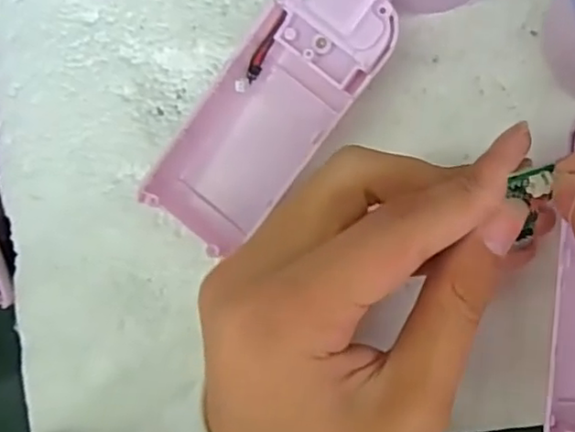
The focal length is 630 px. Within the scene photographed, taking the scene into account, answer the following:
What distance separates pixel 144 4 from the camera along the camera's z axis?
0.259 meters

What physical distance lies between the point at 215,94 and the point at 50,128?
7.8 cm

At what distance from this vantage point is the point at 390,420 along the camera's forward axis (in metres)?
0.166

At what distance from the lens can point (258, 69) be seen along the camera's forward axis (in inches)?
8.86

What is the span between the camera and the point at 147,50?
0.259m

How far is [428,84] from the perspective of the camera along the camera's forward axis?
0.225 meters

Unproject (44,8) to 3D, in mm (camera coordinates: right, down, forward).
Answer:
(-91, -81, 269)

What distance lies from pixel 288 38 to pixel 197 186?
0.202 ft

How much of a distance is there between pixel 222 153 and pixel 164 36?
0.059 meters

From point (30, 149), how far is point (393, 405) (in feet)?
0.593

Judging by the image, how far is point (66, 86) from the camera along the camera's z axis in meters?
0.266

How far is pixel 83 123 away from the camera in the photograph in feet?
0.864

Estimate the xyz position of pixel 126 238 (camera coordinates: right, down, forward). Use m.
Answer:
(-0.059, 0.009, 0.259)

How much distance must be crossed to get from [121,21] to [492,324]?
18.3 cm

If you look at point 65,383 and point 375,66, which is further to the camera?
point 65,383

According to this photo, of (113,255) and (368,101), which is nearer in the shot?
(368,101)

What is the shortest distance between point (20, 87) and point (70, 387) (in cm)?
11.8

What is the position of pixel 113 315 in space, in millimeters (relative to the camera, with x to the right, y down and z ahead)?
(-63, 38, 258)

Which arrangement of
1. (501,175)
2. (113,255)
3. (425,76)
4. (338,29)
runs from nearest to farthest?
(501,175) < (338,29) < (425,76) < (113,255)

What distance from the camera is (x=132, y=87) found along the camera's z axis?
0.853 feet

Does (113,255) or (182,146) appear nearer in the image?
(182,146)

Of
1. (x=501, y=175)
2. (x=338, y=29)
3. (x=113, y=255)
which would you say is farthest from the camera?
(x=113, y=255)

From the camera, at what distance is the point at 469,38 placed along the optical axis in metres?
0.223
